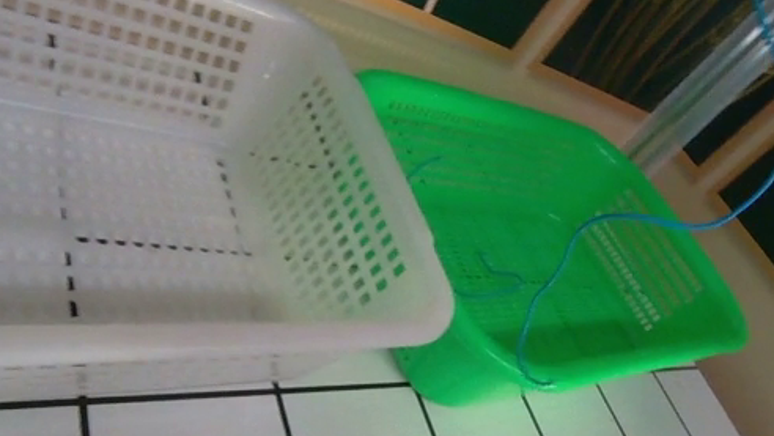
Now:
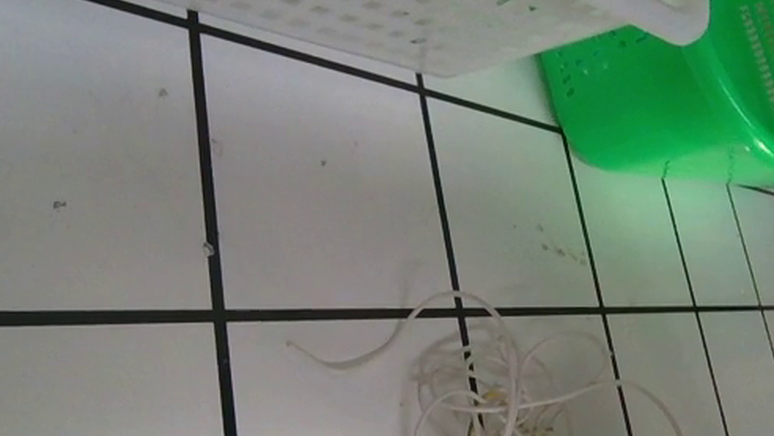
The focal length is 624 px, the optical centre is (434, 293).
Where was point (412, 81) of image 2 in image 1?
[270, 386]
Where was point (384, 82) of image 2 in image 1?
[245, 394]
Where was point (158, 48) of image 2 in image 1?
[53, 427]
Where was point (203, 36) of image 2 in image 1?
[90, 407]
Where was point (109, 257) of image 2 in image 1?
out of view
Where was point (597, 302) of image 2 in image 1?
out of view
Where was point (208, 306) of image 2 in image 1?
out of view
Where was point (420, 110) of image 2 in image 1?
[278, 408]
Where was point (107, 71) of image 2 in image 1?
out of view
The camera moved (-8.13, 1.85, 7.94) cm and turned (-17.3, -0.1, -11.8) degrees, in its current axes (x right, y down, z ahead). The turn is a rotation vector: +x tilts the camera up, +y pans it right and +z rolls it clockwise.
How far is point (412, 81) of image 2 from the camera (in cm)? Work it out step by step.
Match in image 1: (270, 386)
Lens distortion: small
Corrected for the turn = (270, 386) rotated by (17.3, 0.1, 11.8) degrees = (274, 162)
Parallax in x = 274 − 412 = -138 px
Pixels from centre = 274 − 434 = -160 px
Depth = (focal length × move right − pixels from centre × move ahead) ÷ parallax = (624 × (-8.13) − (-160) × 7.94) ÷ (-138) = (-5073.12 − (-1270.4)) ÷ (-138) = -3802.72 ÷ (-138) = 27.6 cm
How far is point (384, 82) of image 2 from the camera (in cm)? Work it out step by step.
Match in image 1: (245, 394)
Lens distortion: small
Corrected for the turn = (245, 394) rotated by (17.3, 0.1, 11.8) degrees = (248, 164)
Parallax in x = 248 − 384 = -136 px
Pixels from centre = 248 − 434 = -186 px
Depth = (focal length × move right − pixels from centre × move ahead) ÷ parallax = (624 × (-8.13) − (-186) × 7.94) ÷ (-136) = (-5073.12 − (-1476.84)) ÷ (-136) = -3596.28 ÷ (-136) = 26.4 cm
